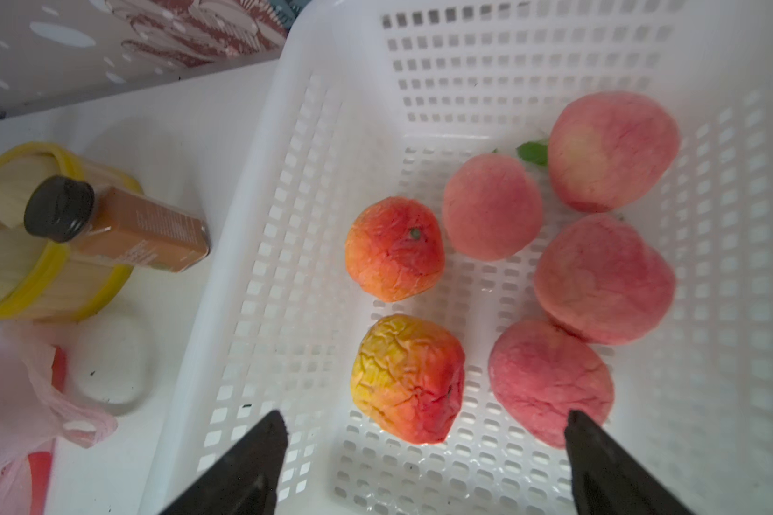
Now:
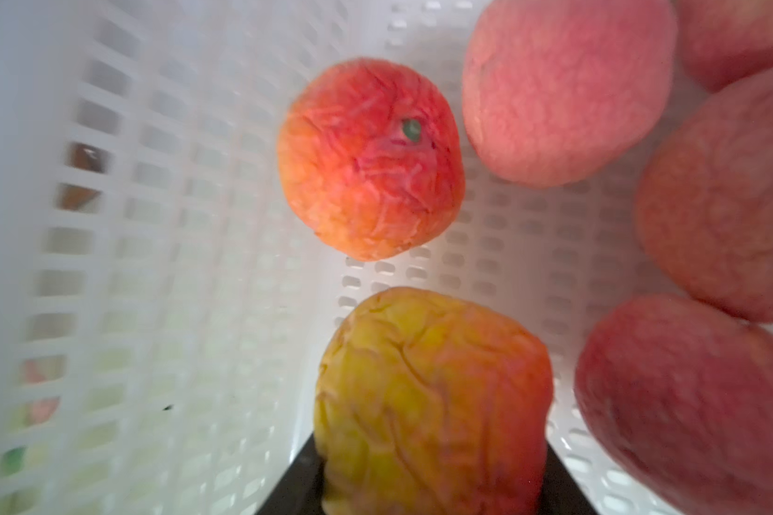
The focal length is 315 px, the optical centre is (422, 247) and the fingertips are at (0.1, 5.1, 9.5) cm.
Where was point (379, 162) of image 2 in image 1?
[398, 251]
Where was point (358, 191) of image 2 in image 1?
[388, 265]
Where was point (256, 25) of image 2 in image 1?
[335, 175]
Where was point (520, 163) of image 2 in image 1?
[470, 250]
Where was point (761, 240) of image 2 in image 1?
[565, 295]
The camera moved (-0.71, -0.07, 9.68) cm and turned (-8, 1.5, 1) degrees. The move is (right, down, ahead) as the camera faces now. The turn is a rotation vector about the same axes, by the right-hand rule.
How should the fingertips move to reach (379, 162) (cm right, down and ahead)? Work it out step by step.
In image 1: (398, 251)
Lens distortion: small, but non-square pixels can throw off triangulation
Depth: about 9.2 cm
Right of the camera: about -1.3 cm
Down from the camera: about -2.3 cm
Offset = (right, down, depth) - fingertips = (-1.3, -2.3, 9.2) - (0.1, 5.1, 9.5) = (-1.4, -7.4, -0.3) cm
Between the fingers? no
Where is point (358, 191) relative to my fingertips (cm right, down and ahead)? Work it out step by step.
In image 1: (388, 265)
Lens distortion: small, but non-square pixels can throw off triangulation
Depth: about 9.3 cm
Right of the camera = (x - centre x) * depth / focal length = (358 - 422) * 9.3 / 315 = -1.9 cm
Down from the camera = (y - centre y) * depth / focal length = (191 - 247) * 9.3 / 315 = -1.7 cm
Offset = (right, down, depth) - fingertips = (-1.9, -1.7, 9.3) - (0.1, 5.1, 9.5) = (-2.0, -6.8, -0.2) cm
Between the fingers? no
